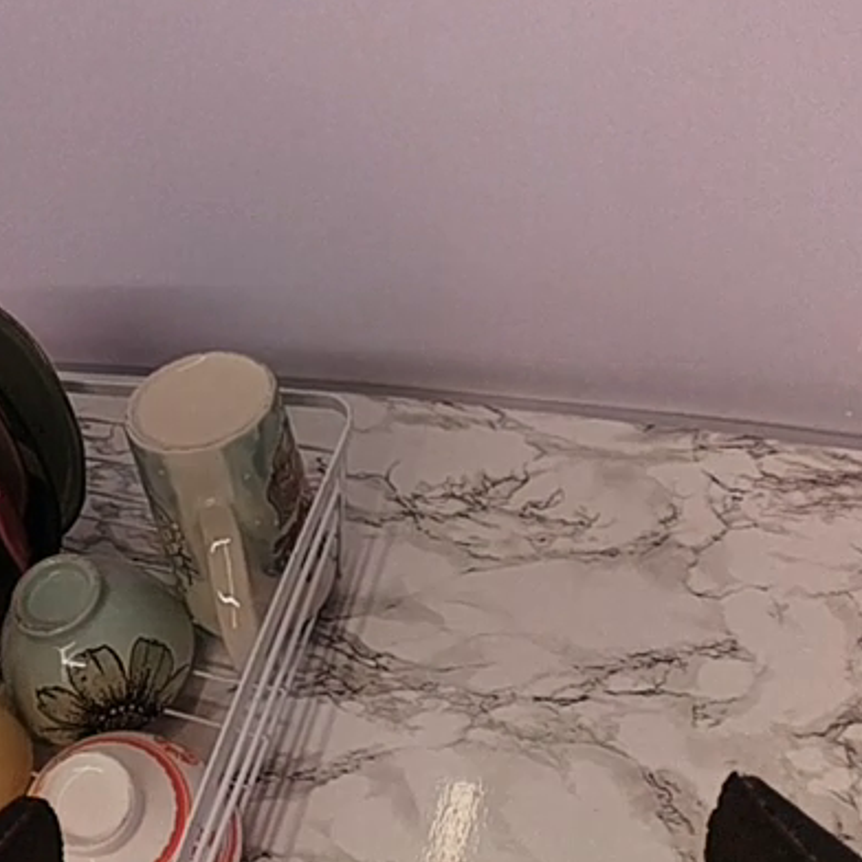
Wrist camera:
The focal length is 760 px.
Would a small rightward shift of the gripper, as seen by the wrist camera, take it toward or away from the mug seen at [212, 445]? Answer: away from
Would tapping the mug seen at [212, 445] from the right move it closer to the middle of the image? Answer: no
